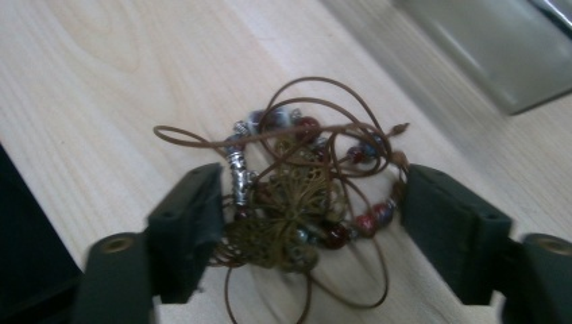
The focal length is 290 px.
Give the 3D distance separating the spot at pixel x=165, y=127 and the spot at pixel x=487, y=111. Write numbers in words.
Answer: Five inches.
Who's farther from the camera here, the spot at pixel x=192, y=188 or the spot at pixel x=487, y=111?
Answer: The spot at pixel x=487, y=111.
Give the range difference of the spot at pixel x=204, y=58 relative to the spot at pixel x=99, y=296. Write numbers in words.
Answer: Three inches.
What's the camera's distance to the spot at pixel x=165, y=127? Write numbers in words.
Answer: Five inches.
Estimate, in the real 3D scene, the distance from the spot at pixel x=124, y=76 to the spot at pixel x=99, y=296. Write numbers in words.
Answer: Four inches.
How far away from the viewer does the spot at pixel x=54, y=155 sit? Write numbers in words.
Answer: Five inches.
